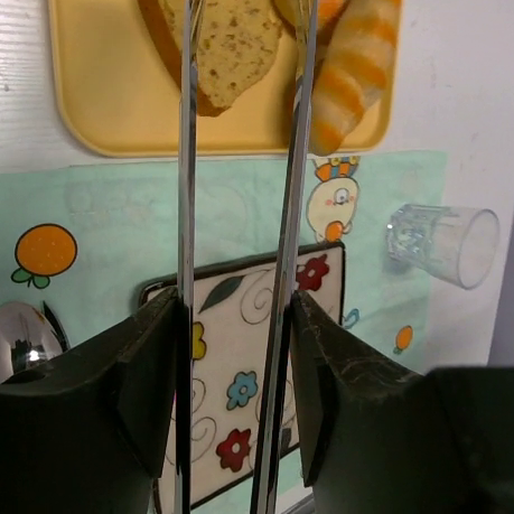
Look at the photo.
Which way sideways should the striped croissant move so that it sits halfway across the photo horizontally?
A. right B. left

B

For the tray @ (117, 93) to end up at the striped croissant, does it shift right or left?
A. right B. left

A

